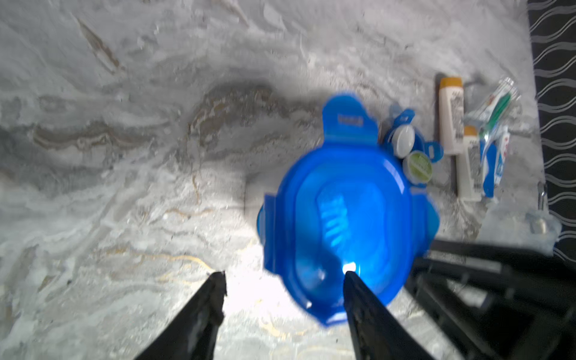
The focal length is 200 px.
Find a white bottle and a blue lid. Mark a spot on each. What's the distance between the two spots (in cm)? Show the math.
White bottle: at (451, 95), depth ≈ 33.0 cm
Blue lid: at (337, 220), depth ≈ 11.7 cm
Difference across the image ≈ 28.3 cm
Depth difference = 33.0 − 11.7 = 21.3 cm
Distance = √(difference across the image² + depth difference²) = √(28.3² + 21.3²) = 35.4 cm
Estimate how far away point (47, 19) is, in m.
0.175
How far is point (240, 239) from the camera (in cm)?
22.1
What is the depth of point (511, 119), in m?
0.423
